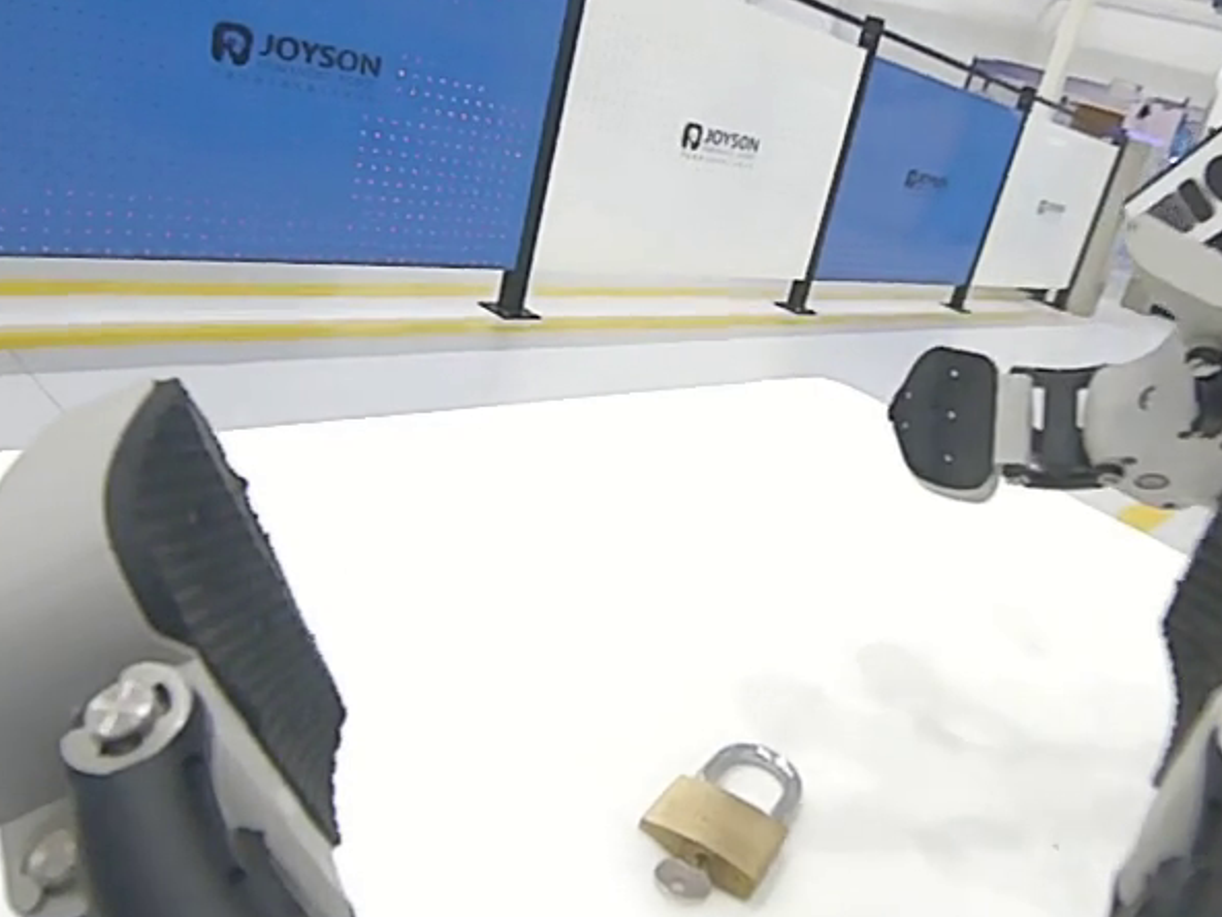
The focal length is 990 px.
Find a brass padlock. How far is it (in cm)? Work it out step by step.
Location: (731, 827)
Edge pixels: (675, 778), (772, 865)
Size in pixels = √((772 − 675)² + (865 − 778)²) = 130 px
True size ≈ 4.5 cm
Distance from the camera = focal length × true size / size in pixels = 990 × 4.5 / 130 = 34.3 cm
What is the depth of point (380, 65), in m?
2.31
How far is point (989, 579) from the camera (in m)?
0.62
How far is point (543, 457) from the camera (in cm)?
59.5
